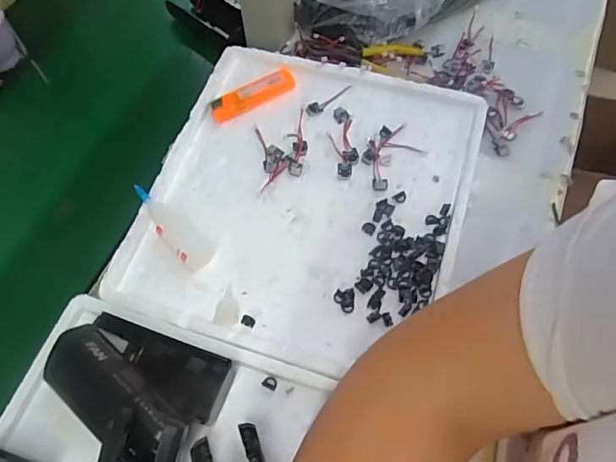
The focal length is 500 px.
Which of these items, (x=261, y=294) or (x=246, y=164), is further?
(x=246, y=164)

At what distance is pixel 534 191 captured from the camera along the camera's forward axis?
1.440 feet

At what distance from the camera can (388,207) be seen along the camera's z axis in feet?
1.35

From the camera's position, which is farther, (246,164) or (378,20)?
(378,20)

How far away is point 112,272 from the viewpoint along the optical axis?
39.4 cm

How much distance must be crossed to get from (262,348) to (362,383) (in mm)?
115

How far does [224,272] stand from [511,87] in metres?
0.33

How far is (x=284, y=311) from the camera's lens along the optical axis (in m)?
0.38

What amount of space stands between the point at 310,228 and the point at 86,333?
0.18m

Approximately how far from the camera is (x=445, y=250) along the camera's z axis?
1.282 feet

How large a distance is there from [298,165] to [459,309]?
213 mm

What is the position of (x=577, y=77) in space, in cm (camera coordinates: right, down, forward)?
(26.7, -15.2, 49.9)

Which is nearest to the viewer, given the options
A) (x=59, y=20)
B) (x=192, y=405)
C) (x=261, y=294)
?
(x=192, y=405)

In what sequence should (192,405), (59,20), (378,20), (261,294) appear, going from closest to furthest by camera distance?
(192,405) → (261,294) → (378,20) → (59,20)

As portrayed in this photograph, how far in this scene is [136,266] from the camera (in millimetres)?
399

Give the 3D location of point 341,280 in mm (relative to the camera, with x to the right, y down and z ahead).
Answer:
(26, 38, 389)

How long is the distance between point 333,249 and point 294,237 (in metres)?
0.03

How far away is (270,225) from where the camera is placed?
1.360ft

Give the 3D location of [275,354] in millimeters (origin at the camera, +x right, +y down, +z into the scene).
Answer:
(-23, 88, 359)

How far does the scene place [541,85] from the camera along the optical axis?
0.49 m

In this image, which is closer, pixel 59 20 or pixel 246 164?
pixel 246 164

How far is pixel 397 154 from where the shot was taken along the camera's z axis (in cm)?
43.5

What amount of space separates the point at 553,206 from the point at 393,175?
14.1 centimetres
